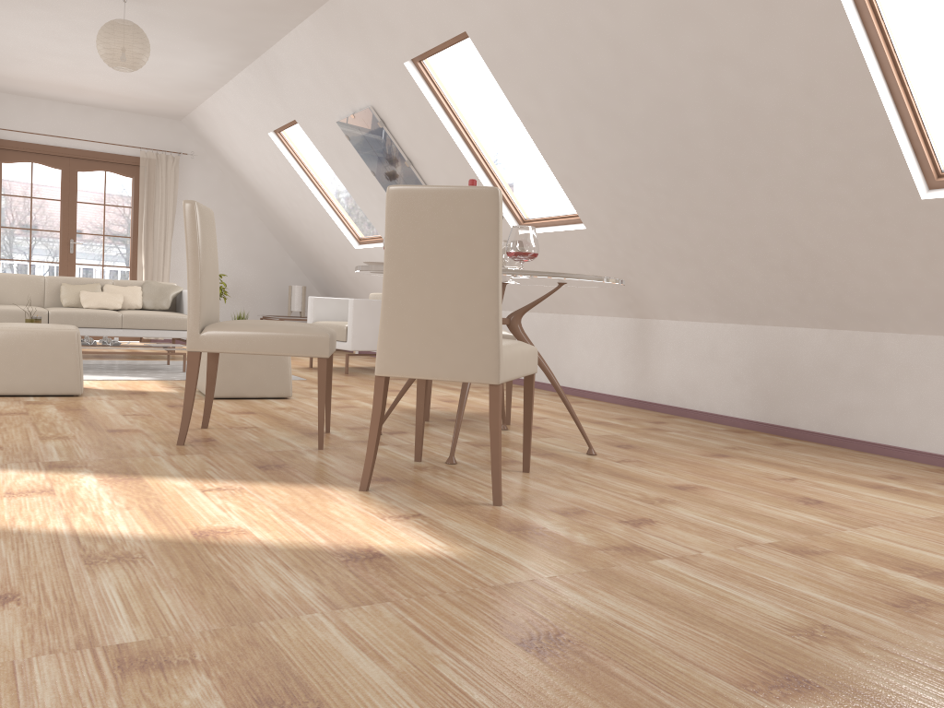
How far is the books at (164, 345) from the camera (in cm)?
647.0
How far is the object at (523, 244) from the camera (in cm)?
328.3
